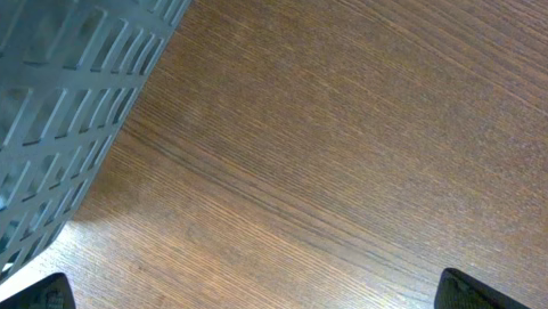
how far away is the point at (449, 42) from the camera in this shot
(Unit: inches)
10.8in
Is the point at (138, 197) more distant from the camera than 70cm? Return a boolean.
false
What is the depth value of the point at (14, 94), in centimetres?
12.2cm
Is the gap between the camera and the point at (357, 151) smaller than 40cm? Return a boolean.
true
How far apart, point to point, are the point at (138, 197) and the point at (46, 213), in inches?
3.7in
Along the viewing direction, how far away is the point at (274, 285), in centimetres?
30.4cm
